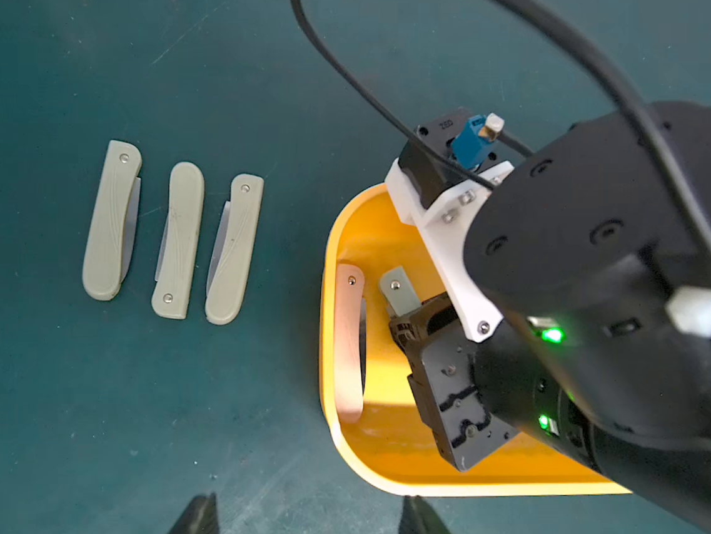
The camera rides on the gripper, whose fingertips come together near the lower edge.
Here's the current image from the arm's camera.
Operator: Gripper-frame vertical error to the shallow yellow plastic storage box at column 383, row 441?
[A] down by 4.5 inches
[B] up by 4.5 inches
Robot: A
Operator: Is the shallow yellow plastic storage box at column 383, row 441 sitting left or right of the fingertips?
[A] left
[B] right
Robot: B
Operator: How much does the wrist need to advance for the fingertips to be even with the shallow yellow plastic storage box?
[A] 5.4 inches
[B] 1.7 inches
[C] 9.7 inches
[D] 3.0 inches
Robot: A
